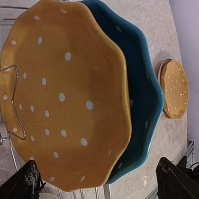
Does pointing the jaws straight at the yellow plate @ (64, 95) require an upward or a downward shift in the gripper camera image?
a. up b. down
a
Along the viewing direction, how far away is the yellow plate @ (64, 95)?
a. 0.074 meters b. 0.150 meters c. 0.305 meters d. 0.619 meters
b
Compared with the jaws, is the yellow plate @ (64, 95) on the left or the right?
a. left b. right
a
